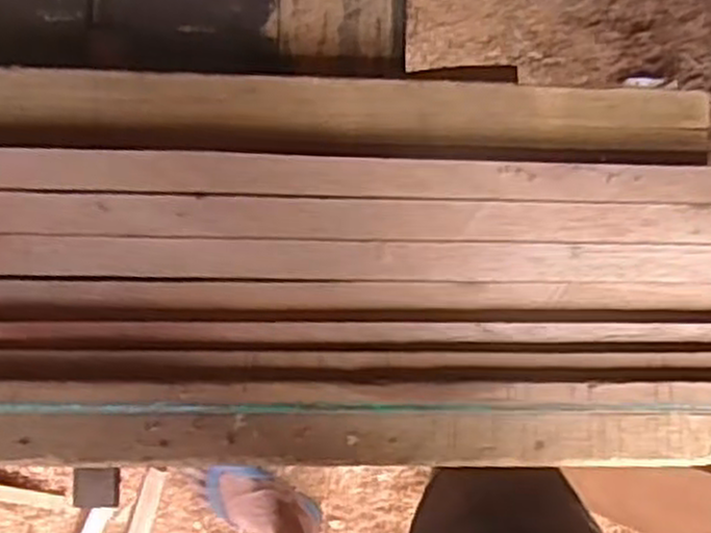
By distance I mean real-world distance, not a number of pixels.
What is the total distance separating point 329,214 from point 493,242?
105mm

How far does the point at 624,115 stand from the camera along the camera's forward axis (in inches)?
21.54

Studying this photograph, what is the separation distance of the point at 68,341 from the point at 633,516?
3.064ft

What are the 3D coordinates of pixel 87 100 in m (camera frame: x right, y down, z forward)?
(-0.170, -0.106, 0.510)

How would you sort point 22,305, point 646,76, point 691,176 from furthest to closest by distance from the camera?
point 646,76 > point 691,176 > point 22,305

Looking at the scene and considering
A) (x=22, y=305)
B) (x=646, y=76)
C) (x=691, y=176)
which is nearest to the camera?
(x=22, y=305)

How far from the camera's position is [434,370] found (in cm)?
50.6

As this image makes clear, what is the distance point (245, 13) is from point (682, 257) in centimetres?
32.9

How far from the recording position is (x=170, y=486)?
1.223 m

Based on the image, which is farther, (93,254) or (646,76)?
(646,76)

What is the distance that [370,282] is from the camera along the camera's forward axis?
0.511 meters

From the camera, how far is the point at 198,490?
122.6cm

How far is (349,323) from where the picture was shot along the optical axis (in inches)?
19.85

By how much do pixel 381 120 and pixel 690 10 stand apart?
1.018 m

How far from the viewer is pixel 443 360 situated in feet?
1.668

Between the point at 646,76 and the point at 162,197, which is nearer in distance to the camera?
the point at 162,197

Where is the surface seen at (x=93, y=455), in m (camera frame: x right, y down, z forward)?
(-0.156, 0.112, 0.487)

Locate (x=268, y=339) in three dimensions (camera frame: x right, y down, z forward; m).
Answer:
(-0.053, 0.044, 0.495)

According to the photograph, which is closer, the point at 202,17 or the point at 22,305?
the point at 22,305

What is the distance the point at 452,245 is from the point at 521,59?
0.890m

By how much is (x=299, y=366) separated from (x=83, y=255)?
14.8 cm

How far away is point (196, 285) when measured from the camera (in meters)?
0.504

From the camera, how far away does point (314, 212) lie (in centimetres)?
51.5
